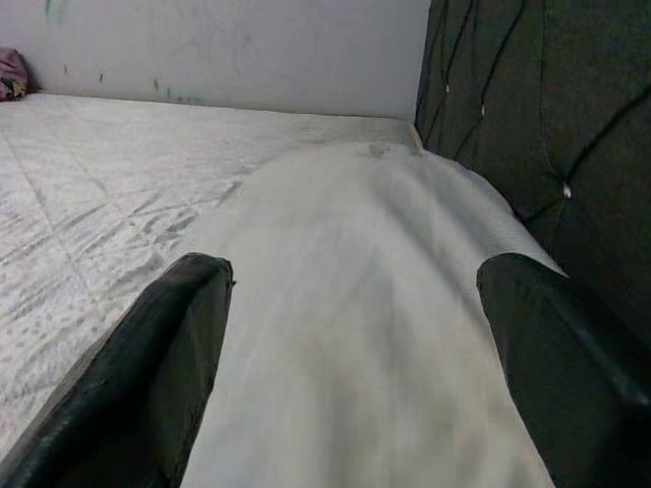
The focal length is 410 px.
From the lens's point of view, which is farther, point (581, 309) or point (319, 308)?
point (319, 308)

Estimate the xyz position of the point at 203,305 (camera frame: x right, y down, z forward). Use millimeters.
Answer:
(-24, 13, 81)

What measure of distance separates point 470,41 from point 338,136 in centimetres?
45.6

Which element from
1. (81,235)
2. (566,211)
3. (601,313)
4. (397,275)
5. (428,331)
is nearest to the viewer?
(601,313)

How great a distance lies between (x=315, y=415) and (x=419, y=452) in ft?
0.134

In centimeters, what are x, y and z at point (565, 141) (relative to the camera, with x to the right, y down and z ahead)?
(19.6, -8.1, 34.1)

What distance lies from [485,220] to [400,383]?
169mm

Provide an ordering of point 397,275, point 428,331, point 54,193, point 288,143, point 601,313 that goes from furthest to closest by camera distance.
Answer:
point 288,143 > point 54,193 > point 397,275 > point 428,331 > point 601,313

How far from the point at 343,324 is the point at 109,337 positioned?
5.74 inches

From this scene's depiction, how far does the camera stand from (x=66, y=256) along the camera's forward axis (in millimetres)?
524

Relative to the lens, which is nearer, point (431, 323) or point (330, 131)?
point (431, 323)

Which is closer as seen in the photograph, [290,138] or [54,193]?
[54,193]

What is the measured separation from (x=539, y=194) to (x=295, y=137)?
75.7cm

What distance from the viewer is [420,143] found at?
1.039m

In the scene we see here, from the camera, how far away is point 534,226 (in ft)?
1.250

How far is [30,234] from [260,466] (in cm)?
57.2

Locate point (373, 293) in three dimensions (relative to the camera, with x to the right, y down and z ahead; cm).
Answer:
(2.5, 2.8, 21.8)

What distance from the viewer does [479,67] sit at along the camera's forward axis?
602mm

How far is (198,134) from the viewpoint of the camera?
103.7 cm

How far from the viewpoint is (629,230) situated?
25.4cm

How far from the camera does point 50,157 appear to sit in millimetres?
842

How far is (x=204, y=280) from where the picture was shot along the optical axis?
82 mm

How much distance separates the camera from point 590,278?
0.288 metres
